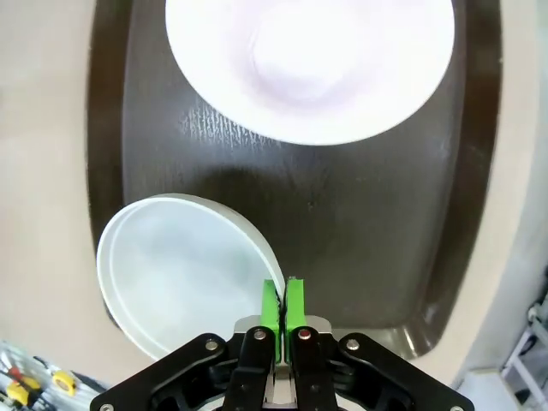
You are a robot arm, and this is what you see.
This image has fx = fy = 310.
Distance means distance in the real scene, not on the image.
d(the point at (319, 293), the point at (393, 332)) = 8.3cm
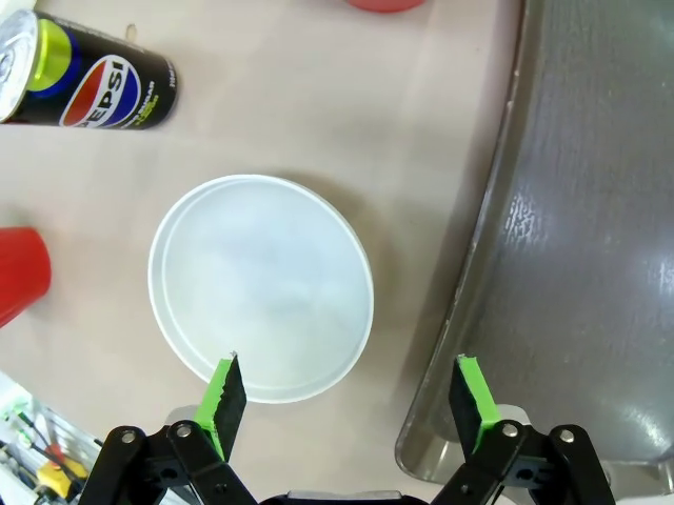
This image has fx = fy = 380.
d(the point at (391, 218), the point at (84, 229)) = 21.6cm
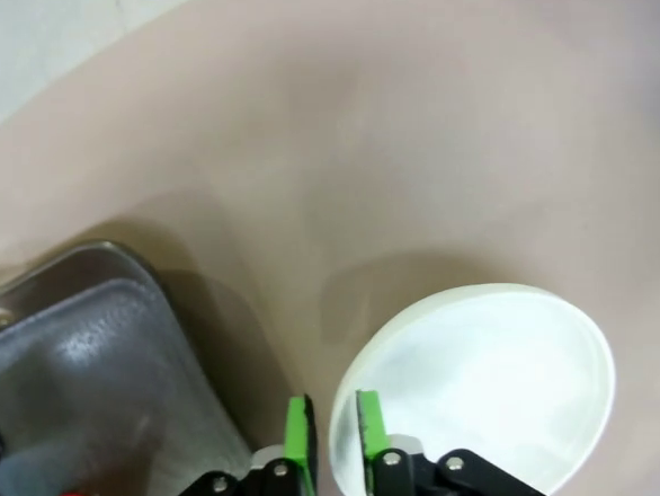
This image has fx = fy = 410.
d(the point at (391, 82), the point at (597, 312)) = 16.3cm
